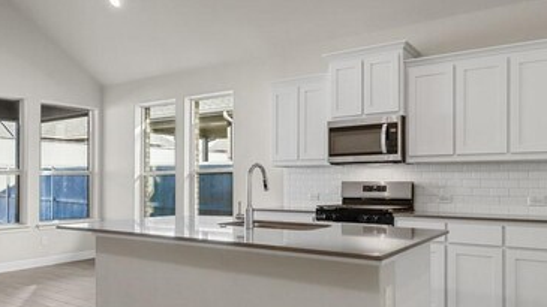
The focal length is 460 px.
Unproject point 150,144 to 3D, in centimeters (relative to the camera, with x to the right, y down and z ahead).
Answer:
(-189, -13, 726)

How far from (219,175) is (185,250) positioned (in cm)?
364

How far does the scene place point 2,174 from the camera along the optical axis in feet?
21.3

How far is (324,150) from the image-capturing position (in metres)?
4.89

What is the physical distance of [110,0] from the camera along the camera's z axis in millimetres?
5731

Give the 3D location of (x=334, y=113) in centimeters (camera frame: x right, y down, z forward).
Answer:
(63, -40, 463)

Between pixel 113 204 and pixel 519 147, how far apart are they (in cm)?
595

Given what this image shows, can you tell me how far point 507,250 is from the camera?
3.43 m

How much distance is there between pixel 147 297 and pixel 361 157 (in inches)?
93.9

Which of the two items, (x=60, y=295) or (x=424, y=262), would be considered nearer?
(x=424, y=262)

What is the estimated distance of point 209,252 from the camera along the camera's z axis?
2622mm

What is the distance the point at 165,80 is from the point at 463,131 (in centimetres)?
443

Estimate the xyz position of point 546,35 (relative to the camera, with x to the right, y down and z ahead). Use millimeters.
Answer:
(2358, -1019, 3914)

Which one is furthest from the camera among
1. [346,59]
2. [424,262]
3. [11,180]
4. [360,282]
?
[11,180]

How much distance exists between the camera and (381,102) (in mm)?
4348

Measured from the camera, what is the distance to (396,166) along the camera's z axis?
4.65 meters

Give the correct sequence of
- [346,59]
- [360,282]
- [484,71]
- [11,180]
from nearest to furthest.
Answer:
[360,282]
[484,71]
[346,59]
[11,180]

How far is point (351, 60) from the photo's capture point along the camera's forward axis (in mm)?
4545

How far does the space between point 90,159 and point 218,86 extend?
9.04 ft

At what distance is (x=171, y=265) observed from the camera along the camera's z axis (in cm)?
280

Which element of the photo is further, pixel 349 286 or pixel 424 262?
pixel 424 262

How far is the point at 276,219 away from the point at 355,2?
240cm

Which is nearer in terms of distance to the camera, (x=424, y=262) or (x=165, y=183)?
(x=424, y=262)
